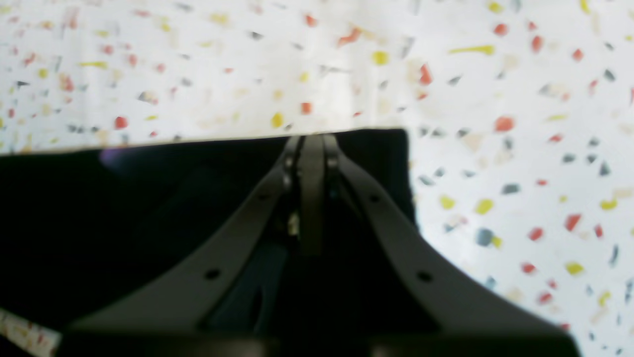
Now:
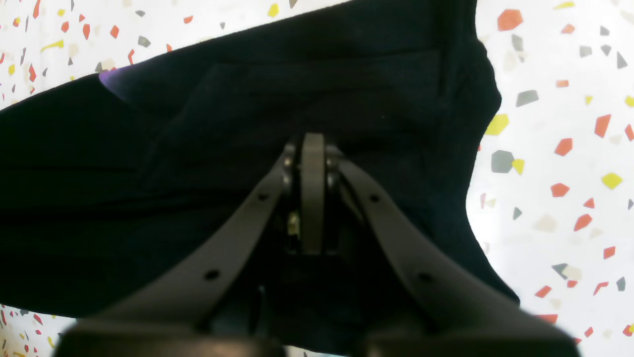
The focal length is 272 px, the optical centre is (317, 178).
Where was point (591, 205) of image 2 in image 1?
[550, 283]
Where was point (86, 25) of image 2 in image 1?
[135, 59]
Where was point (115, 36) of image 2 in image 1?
[161, 74]
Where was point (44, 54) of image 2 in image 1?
[91, 77]
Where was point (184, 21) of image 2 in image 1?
[226, 73]
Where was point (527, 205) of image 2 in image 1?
[498, 275]
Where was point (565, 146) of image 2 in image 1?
[535, 232]
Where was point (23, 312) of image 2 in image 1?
hidden
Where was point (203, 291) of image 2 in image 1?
on the gripper
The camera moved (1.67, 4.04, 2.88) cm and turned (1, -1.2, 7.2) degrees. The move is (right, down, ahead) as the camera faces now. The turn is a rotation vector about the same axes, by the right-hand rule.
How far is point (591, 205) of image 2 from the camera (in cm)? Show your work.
In image 1: (550, 283)
Lens distortion: small
Without the rotation = (550, 283) rotated by (-1, 1.2, -7.2) degrees = (574, 259)
Disparity in y = 259 - 205 = 54 px
Pixels from centre = 259 - 178 = 81 px
Depth = (focal length * move down - pixels from centre * move ahead) / disparity = (272 * 4.04 - 81 * 2.88) / 54 = (1098.88 - 233.28) / 54 = 865.6 / 54 = 16.0 cm
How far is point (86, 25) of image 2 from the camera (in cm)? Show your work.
In image 1: (135, 59)
Lens distortion: small
Without the rotation = (135, 59) rotated by (-1, 1.2, -7.2) degrees = (131, 89)
Disparity in y = 89 - 25 = 64 px
Pixels from centre = 89 - 178 = -89 px
Depth = (focal length * move down - pixels from centre * move ahead) / disparity = (272 * 4.04 - (-89) * 2.88) / 64 = (1098.88 - (-256.32)) / 64 = 1355.2 / 64 = 21.2 cm
